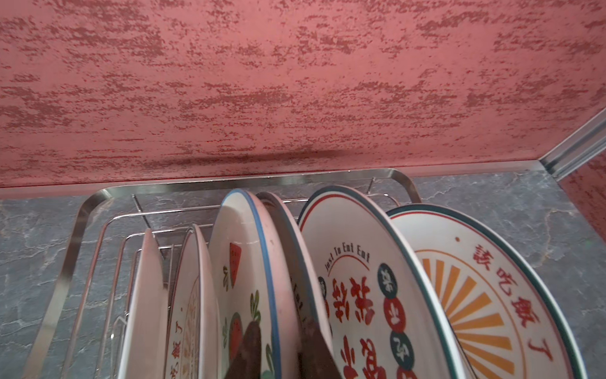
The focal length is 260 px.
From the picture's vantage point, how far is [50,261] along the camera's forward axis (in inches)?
10.98

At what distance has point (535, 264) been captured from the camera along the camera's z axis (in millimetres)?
375

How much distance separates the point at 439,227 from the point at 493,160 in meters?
0.388

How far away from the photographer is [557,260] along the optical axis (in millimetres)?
383

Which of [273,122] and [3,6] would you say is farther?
[273,122]

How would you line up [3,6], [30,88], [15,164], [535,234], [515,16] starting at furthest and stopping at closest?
[535,234] > [15,164] > [515,16] > [30,88] > [3,6]

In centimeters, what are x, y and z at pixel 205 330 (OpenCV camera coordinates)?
(-4.9, 6.6, 12.7)

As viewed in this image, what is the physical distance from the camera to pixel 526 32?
0.978 ft

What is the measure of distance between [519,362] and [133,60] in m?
0.357

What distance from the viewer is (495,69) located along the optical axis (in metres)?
0.330

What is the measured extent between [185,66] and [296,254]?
0.730 feet

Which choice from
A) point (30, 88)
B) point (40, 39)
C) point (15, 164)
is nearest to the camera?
point (40, 39)

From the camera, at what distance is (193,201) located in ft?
1.139

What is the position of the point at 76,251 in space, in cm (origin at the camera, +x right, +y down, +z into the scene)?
(-18.0, 4.6, 19.2)

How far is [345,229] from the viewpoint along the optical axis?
19.3 centimetres

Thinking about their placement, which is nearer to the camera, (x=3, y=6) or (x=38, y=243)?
(x=3, y=6)

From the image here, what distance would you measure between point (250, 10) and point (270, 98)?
8.9 cm

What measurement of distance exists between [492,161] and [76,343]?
25.71 inches

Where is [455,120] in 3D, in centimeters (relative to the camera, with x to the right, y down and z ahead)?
(21.0, -8.9, 38.8)

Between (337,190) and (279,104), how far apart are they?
0.167 metres

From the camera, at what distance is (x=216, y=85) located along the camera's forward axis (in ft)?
0.888

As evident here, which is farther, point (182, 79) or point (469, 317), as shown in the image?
point (182, 79)

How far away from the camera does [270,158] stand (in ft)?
1.254
